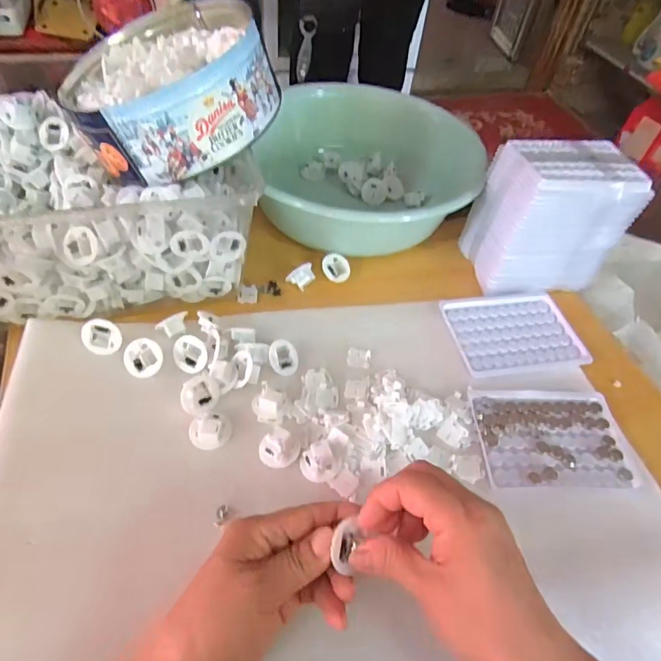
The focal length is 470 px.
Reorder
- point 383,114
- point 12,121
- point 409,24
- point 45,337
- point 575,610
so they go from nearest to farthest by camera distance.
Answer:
point 575,610 → point 45,337 → point 12,121 → point 383,114 → point 409,24

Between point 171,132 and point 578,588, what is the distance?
18.42 inches

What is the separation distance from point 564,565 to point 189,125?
44.8cm

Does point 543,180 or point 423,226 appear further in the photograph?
point 423,226

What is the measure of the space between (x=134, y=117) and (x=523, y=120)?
2.502 meters

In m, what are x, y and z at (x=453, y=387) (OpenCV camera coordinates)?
(0.113, 0.052, 0.436)

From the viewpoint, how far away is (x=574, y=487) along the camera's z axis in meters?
0.380

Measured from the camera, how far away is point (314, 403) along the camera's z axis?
40.8 cm

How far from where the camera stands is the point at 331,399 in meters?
0.418

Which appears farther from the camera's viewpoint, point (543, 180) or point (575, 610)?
point (543, 180)

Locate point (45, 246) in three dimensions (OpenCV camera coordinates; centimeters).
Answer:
(-24.7, -7.3, 40.9)

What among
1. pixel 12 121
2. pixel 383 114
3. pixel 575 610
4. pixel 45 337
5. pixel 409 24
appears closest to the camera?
pixel 575 610

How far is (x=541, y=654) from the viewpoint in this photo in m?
0.223

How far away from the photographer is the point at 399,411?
15.63 inches

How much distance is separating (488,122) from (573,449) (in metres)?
2.457

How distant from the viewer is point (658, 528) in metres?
0.363

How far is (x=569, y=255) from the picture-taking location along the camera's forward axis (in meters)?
0.519

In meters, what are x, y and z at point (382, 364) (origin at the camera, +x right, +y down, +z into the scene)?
(0.049, 0.032, 0.447)

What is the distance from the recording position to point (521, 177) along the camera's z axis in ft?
1.518

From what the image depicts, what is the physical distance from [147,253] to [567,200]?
0.386 m

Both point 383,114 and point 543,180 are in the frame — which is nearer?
point 543,180

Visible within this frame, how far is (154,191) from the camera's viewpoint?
16.11 inches

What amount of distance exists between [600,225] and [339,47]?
1343 millimetres
